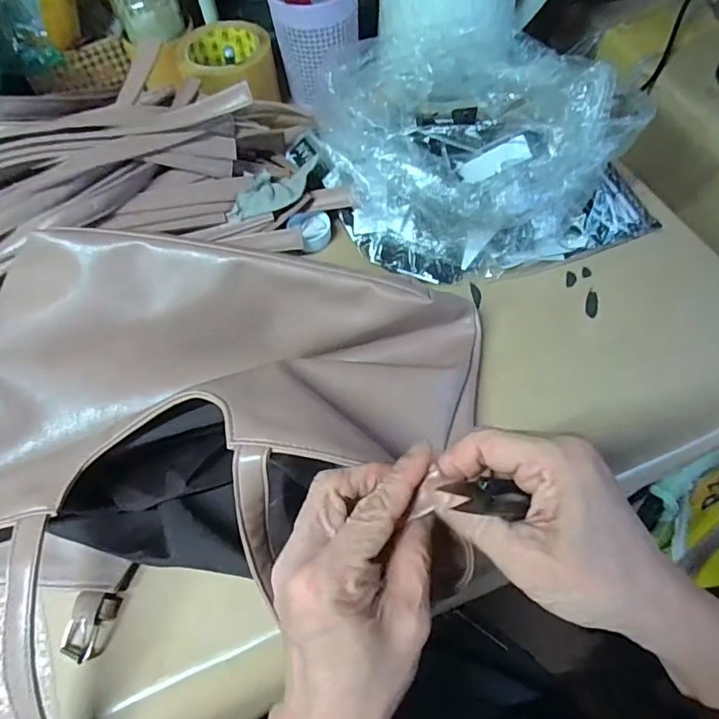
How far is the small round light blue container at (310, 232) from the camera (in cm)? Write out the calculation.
Edge pixels: (286, 227), (331, 227)
True size ≈ 4.3 cm
Apparent size = 331 - 286 = 45 px
Focal length ≈ 510 px
Depth = focal length × true size / apparent size = 510 × 4.3 / 45 = 48.7 cm
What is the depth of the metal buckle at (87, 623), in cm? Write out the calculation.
Edge pixels: (102, 592), (77, 664)
True size ≈ 5.0 cm
Apparent size = √((102 - 77)² + (664 - 592)²) = 76 px
Depth = focal length × true size / apparent size = 510 × 5.0 / 76 = 33.6 cm
